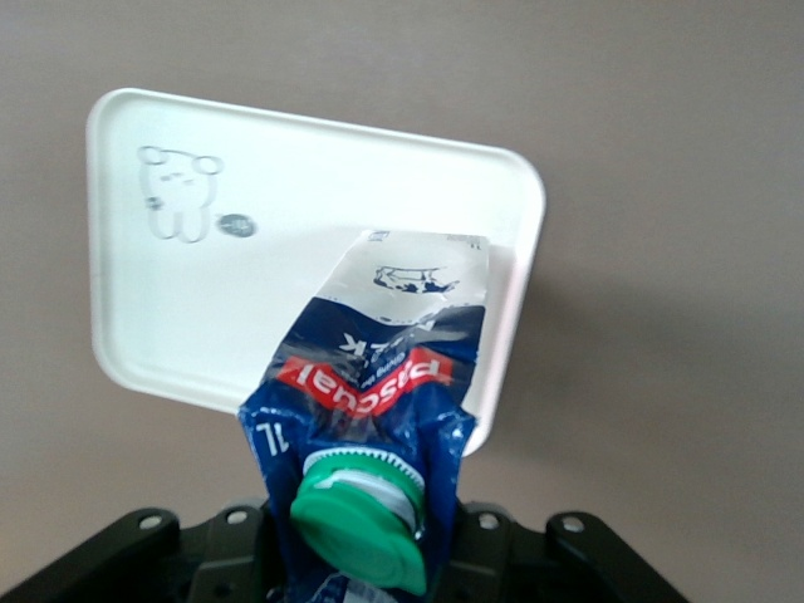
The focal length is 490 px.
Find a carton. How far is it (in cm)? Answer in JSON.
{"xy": [378, 364], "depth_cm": 12.4}
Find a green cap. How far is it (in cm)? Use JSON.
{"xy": [363, 523], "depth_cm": 9.7}
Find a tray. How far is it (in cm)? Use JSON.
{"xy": [253, 251], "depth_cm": 34.3}
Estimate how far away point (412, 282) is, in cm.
17.5
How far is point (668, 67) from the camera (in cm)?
27.9
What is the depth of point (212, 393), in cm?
37.7
